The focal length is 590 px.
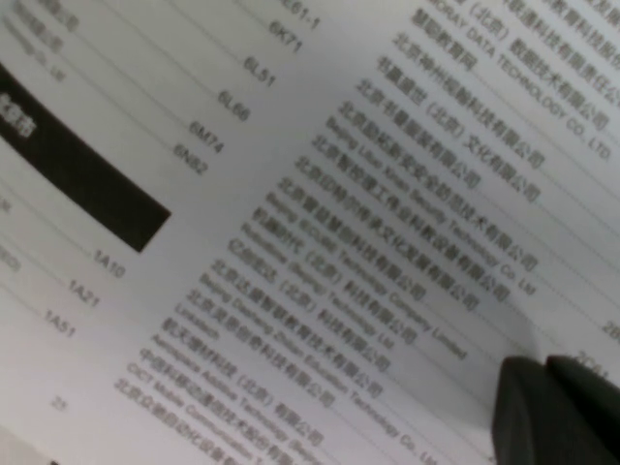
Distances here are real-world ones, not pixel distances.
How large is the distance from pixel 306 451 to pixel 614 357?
0.073 metres

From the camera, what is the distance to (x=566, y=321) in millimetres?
133

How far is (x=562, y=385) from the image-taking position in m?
0.102

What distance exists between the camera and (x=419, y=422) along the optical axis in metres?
0.136

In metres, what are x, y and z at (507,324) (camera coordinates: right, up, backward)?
(0.045, -0.018, -0.134)

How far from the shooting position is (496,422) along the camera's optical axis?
0.120 meters

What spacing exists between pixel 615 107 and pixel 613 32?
0.017 m

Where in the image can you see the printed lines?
(291, 194)

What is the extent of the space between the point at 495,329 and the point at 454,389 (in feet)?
0.054

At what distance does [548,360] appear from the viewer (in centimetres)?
11.5

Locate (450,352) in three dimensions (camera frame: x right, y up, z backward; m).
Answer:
(0.033, -0.024, -0.135)

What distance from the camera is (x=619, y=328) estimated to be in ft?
0.431

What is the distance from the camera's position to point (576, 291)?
13.2 centimetres

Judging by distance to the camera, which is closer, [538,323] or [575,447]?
[575,447]

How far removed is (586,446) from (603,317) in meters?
0.057

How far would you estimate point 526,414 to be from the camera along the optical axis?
96 millimetres

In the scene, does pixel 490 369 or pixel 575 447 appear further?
pixel 490 369
